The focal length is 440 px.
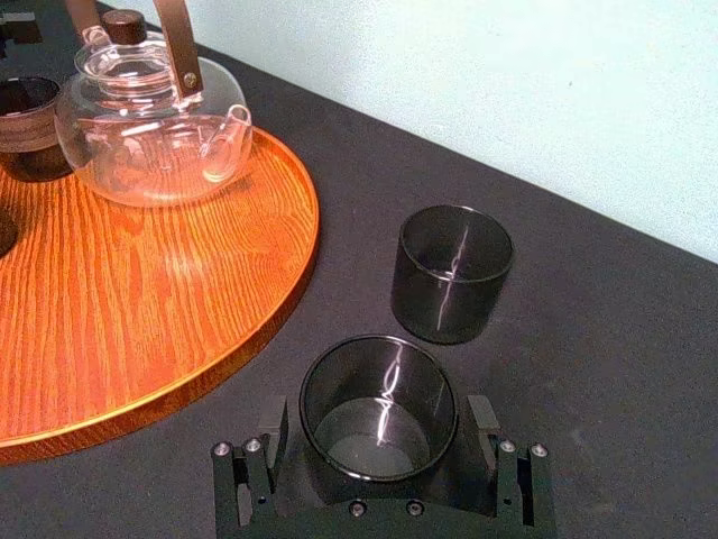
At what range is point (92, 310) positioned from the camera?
27.3 centimetres

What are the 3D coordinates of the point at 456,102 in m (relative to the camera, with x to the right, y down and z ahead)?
(0.087, -0.161, 0.407)

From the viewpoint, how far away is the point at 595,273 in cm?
31.6

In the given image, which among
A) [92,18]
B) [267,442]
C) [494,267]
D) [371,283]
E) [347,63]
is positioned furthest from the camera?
[347,63]

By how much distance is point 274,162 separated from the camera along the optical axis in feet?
1.292

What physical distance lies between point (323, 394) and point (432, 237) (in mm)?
130

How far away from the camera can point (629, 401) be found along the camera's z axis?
24.6cm

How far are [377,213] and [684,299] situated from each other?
0.743 feet

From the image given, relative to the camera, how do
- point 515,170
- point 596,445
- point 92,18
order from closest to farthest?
point 596,445, point 92,18, point 515,170

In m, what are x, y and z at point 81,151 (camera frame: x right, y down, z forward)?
(-0.201, -0.090, 0.313)

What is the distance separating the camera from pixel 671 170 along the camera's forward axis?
324 millimetres

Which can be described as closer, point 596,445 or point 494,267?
point 596,445

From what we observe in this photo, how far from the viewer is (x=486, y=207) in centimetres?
36.6

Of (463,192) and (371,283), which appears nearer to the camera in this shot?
(371,283)

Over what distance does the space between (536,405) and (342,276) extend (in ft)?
0.475

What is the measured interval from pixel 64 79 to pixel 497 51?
1.575 feet

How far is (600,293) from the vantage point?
0.302m

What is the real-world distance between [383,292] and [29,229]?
26.6cm

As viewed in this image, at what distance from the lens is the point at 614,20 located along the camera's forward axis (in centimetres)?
29.8

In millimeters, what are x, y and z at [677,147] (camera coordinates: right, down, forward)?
(227, -93, 314)

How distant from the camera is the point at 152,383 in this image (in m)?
0.239

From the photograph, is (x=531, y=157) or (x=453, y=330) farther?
(x=531, y=157)

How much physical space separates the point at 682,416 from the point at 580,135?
0.220 meters
